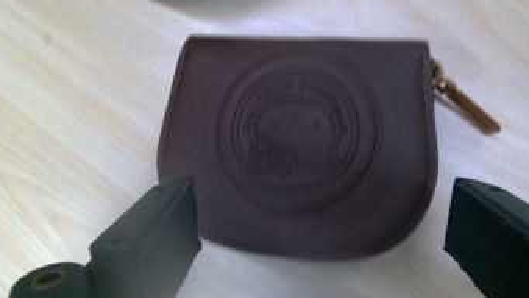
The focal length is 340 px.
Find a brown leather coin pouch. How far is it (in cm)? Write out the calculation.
Pixel: (300, 134)
Edge pixels: (159, 146), (436, 150)
Apparent span = √((436 − 159)² + (150 − 146)²) = 277 px
True span ≈ 10.6 cm
Depth = focal length × true span / apparent span = 340 × 10.6 / 277 = 13.0 cm
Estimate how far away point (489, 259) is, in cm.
8.0
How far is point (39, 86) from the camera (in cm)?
18.7
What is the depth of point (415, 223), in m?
0.12
